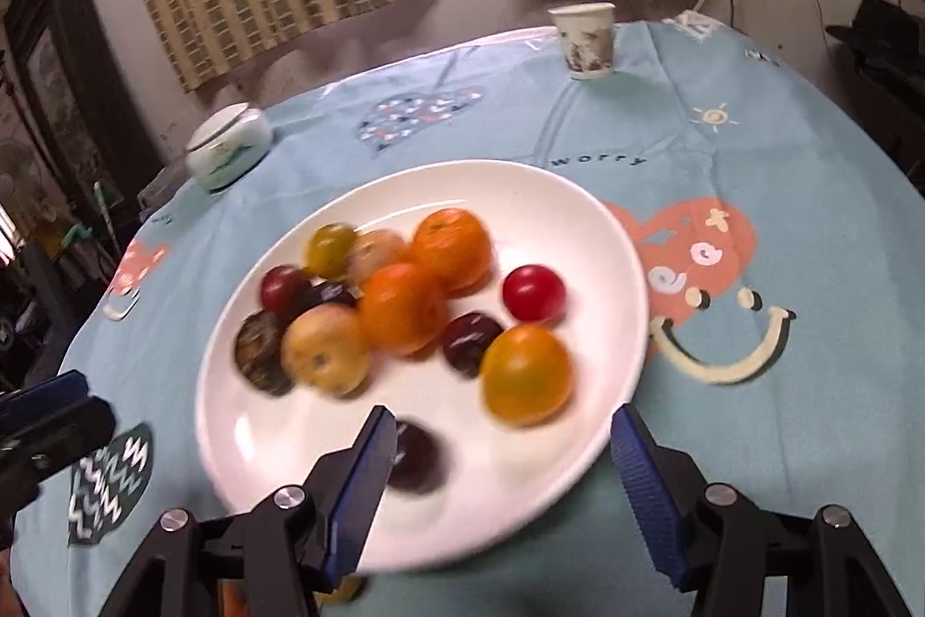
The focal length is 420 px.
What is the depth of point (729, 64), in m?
0.361
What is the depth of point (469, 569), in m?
0.150
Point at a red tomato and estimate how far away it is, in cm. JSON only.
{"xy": [532, 292], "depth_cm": 19.7}
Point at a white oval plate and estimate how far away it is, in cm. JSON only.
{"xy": [257, 441], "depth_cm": 19.7}
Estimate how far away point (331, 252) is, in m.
0.244
